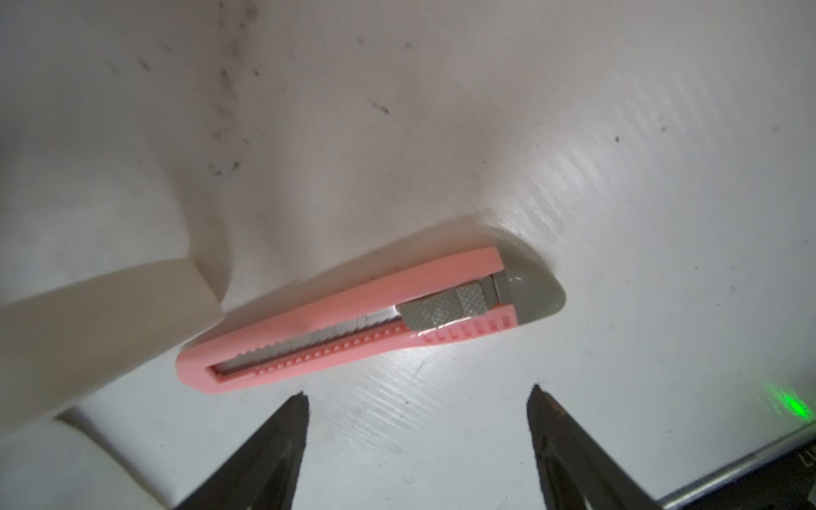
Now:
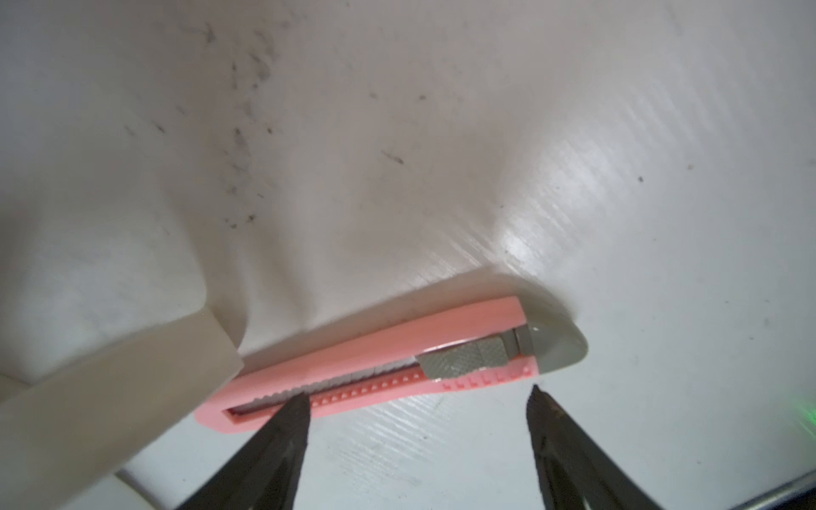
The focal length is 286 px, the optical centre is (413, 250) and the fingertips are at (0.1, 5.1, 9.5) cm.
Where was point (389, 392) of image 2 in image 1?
[372, 346]
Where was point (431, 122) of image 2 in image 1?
[417, 72]
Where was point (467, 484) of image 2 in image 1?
[448, 451]
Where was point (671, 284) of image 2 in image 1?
[645, 245]
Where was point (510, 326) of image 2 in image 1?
[488, 273]
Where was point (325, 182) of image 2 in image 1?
[311, 129]
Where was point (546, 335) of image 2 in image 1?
[524, 285]
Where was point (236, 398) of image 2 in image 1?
[219, 355]
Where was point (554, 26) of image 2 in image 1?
out of view
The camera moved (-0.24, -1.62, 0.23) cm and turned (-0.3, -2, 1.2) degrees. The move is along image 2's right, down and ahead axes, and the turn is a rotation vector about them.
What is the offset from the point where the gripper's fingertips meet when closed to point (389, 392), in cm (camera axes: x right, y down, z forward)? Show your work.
Same point in image 1: (372, 346)
Lens distortion: small
Without the rotation = (372, 346) rotated by (0.3, 2, -1.2) degrees = (384, 345)
Disparity in y = 345 − 392 = -47 px
Pixels from centre = 345 − 250 = 95 px
Depth = (focal length × move down − pixels from centre × move ahead) ÷ disparity = (286 × (-1.62) − 95 × 0.23) ÷ (-47) = (-463.32 − 21.85) ÷ (-47) = -485.17 ÷ (-47) = 10.3 cm
Right of the camera ≈ -0.8 cm
Down from the camera ≈ 4.8 cm
Offset = (right, down, depth) − fingertips = (-0.8, 4.8, 10.3) − (0.1, 5.1, 9.5) = (-0.9, -0.3, 0.8) cm
Between the fingers? maybe
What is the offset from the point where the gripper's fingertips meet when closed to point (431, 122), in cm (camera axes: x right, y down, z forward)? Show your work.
Same point in image 1: (417, 72)
Lens distortion: small
Without the rotation = (417, 72) rotated by (0.3, 2, -1.2) degrees = (423, 70)
Disparity in y = 70 − 122 = -52 px
Pixels from centre = 70 − 250 = -180 px
Depth = (focal length × move down − pixels from centre × move ahead) ÷ disparity = (286 × (-1.62) − (-180) × 0.23) ÷ (-52) = (-463.32 − (-41.4)) ÷ (-52) = -421.92 ÷ (-52) = 8.1 cm
Right of the camera ≈ 0.5 cm
Down from the camera ≈ -3.4 cm
Offset = (right, down, depth) − fingertips = (0.5, -3.4, 8.1) − (0.1, 5.1, 9.5) = (0.4, -8.5, -1.4) cm
Between the fingers? no
